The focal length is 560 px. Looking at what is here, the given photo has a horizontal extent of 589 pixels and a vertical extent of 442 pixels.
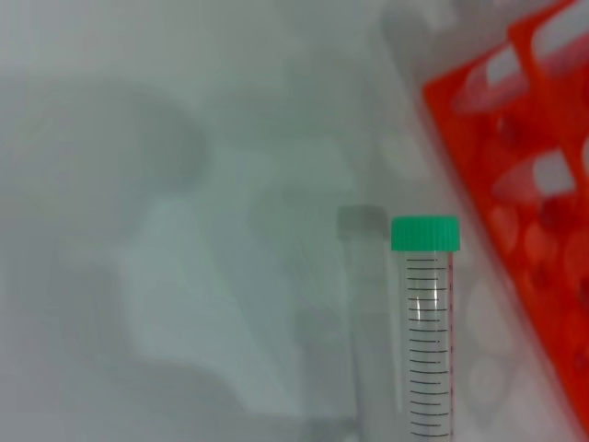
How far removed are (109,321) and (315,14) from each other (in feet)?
0.412

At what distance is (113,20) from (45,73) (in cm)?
2.7

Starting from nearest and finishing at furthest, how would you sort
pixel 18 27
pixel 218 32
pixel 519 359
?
pixel 18 27, pixel 218 32, pixel 519 359

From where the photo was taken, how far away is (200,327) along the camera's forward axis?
0.174m

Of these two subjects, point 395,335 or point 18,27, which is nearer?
point 18,27

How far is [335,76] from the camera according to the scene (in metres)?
0.201

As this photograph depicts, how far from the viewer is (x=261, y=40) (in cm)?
19.2

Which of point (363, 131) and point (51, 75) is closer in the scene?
point (51, 75)

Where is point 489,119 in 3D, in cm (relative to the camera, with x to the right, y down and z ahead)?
(7.4, -3.9, 20.9)

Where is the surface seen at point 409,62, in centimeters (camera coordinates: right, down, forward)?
(4.6, -6.1, 21.3)

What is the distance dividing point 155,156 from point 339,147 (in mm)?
64

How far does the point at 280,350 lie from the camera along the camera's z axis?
0.599 feet

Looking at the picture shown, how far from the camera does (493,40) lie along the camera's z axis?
22.8cm

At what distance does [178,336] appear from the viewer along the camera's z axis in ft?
0.563

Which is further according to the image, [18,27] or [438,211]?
[438,211]

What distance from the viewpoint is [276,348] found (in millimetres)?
182

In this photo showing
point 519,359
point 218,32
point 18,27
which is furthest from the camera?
point 519,359

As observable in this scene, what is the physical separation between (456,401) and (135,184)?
136 mm

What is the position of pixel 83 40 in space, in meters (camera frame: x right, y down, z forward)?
(-0.062, -0.055, 0.171)

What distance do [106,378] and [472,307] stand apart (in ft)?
0.432

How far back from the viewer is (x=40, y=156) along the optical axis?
0.163 m

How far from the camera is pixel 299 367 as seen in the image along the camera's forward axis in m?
0.184
